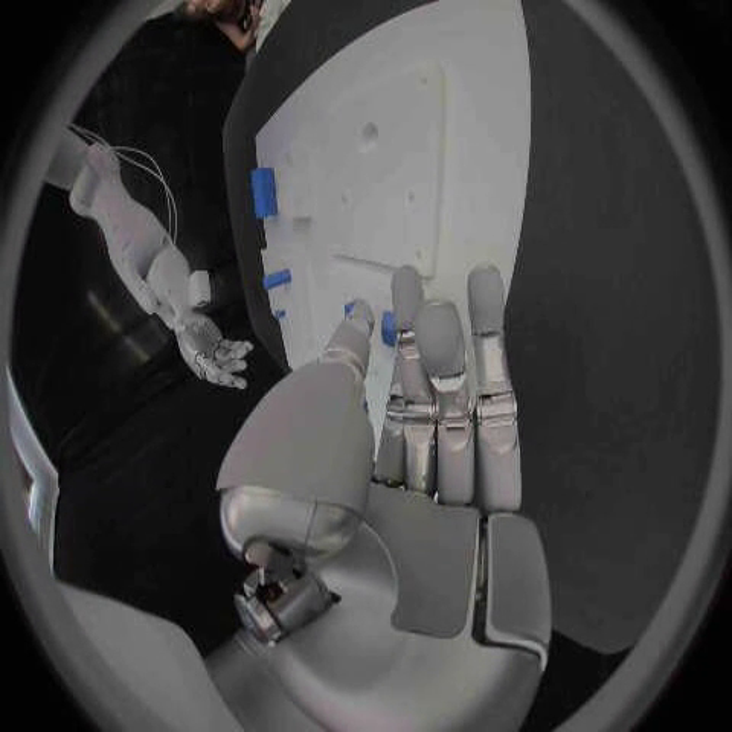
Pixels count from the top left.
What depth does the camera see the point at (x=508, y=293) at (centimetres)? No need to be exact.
~10 cm.
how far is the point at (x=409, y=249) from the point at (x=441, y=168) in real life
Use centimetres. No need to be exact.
~5 cm.
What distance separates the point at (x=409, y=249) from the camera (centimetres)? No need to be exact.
~13 cm.
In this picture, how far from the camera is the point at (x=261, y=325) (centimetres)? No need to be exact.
~56 cm.
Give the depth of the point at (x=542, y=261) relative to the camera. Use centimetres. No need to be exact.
~8 cm.
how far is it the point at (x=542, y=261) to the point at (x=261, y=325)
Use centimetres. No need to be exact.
~64 cm.
